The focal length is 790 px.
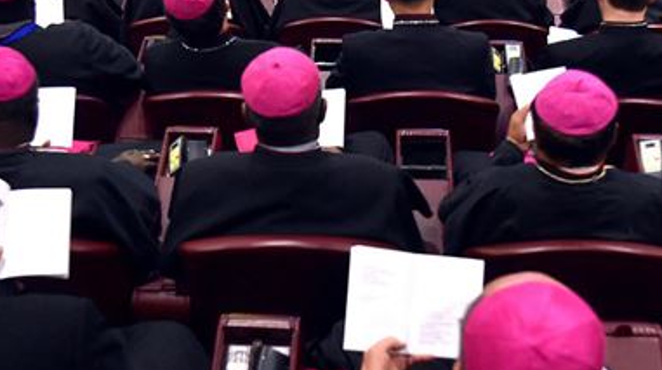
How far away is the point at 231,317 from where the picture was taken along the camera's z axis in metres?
2.10

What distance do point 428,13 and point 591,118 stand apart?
5.19 ft

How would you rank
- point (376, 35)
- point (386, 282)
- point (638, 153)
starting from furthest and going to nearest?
point (376, 35) → point (638, 153) → point (386, 282)

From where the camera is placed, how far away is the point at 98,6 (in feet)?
15.6

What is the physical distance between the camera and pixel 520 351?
1.35 metres

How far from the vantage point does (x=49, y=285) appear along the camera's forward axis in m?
2.57

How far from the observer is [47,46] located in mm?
3677

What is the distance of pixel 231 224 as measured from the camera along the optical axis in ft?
8.02

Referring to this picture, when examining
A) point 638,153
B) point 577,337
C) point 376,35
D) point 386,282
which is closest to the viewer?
point 577,337

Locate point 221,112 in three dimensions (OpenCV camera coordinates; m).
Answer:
(-0.44, -0.30, 3.27)

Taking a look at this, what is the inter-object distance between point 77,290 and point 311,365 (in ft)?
2.51

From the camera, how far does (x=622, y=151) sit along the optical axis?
10.9 ft

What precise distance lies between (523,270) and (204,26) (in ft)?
6.14

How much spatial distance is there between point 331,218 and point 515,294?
1.09 meters

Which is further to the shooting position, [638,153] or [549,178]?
[638,153]

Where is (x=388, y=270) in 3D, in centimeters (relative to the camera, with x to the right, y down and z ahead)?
(16, 22, 213)

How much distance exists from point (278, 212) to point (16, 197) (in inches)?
30.1

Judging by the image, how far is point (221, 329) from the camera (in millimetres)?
2068

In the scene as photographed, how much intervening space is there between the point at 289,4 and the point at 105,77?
1097mm

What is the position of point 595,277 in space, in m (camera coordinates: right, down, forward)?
(0.73, 0.25, 2.16)

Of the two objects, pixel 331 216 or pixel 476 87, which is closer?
pixel 331 216

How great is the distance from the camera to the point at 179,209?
253 cm

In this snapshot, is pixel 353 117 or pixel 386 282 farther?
pixel 353 117
